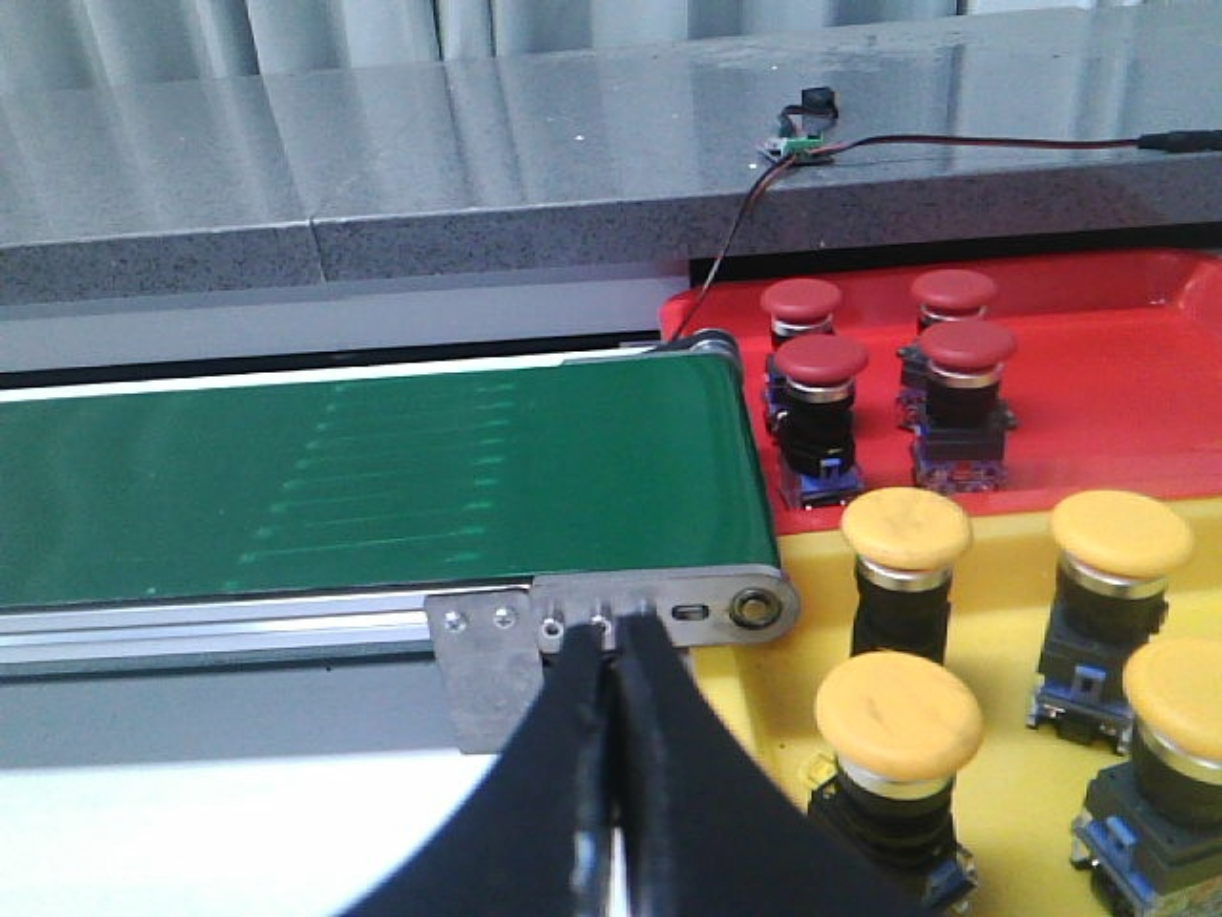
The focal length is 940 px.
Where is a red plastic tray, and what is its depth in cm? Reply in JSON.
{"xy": [1114, 373], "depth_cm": 50.6}
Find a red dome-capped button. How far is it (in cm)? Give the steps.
Pixel: (816, 362)
Edge pixels: (776, 361), (867, 361)
Span in the image = 867 - 776 = 91 px
True span ≈ 3.6 cm
Distance from the camera = focal length × true span / span in the image = 940 × 3.6 / 91 = 37.2 cm
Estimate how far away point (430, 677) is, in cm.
35.9
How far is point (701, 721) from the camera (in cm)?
8.7
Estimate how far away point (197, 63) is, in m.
1.150
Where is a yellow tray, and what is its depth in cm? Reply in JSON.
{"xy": [1020, 793], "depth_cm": 28.8}
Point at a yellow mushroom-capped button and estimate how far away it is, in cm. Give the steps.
Pixel: (892, 715)
Edge pixels: (816, 716), (980, 716)
Span in the image = 980 - 816 = 164 px
True span ≈ 3.7 cm
Distance from the camera = focal length × true span / span in the image = 940 × 3.7 / 164 = 21.2 cm
